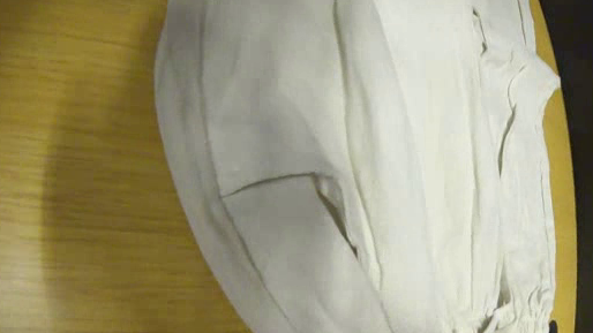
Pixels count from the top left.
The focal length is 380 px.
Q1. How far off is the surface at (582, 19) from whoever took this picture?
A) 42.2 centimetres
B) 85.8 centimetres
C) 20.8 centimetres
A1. A) 42.2 centimetres

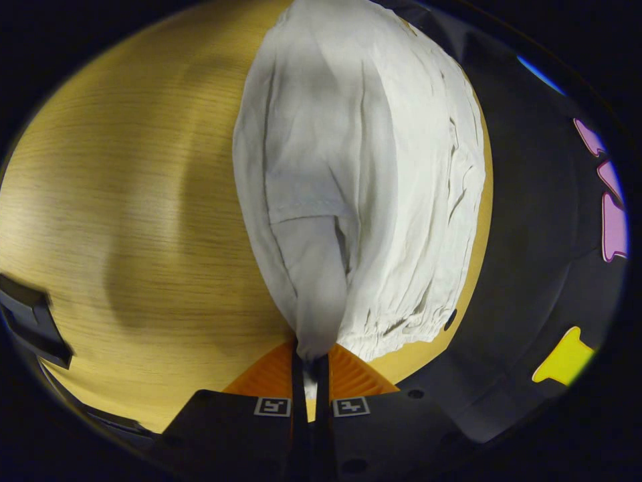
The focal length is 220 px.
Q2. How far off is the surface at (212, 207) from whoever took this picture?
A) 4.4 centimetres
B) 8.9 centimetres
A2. B) 8.9 centimetres

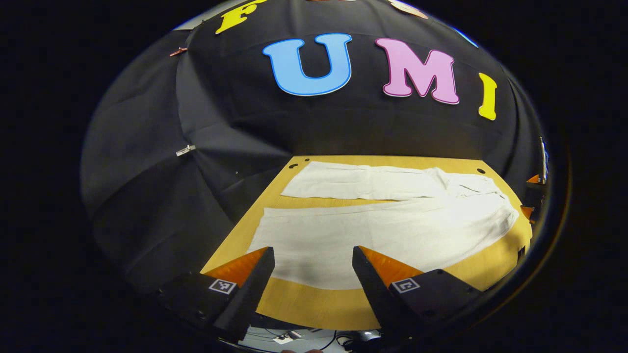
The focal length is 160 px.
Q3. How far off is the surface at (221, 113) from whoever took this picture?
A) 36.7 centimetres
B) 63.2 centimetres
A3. B) 63.2 centimetres

